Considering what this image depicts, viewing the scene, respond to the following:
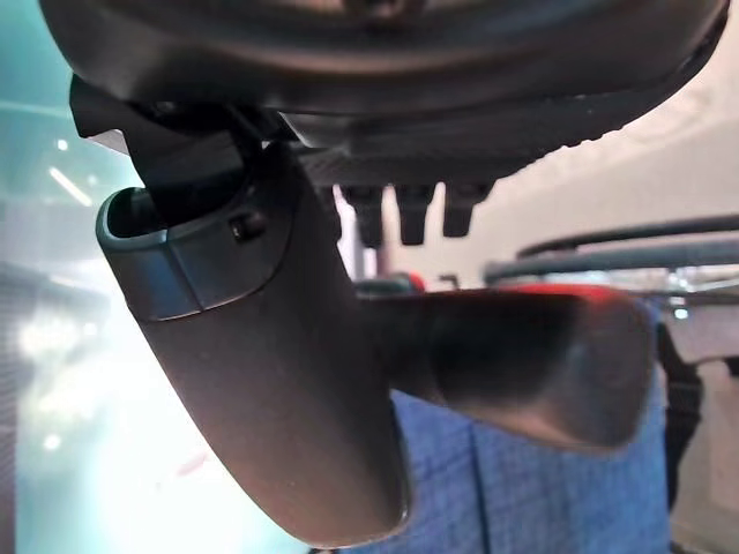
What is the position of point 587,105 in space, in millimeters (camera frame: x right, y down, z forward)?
(38, -32, 61)

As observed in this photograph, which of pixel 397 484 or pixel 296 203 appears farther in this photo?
pixel 397 484

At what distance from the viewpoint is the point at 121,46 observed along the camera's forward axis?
4.7cm

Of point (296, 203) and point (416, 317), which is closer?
point (296, 203)

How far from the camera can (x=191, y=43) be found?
0.149 feet

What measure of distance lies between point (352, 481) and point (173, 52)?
0.307ft

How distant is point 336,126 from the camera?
2.46 inches

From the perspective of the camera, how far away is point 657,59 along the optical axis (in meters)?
0.051

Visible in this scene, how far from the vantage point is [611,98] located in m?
0.060

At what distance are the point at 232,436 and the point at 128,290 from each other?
39mm

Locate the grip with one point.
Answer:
[520,357]

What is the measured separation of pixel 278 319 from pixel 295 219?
0.066 ft

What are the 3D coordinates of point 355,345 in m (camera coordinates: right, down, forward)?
(-0.003, 0.013, 0.082)

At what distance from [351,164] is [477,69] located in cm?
4.2

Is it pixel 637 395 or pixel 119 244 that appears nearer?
pixel 119 244

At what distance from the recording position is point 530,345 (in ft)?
0.258

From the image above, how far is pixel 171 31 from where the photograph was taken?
0.045 meters

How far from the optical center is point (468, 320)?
90 millimetres
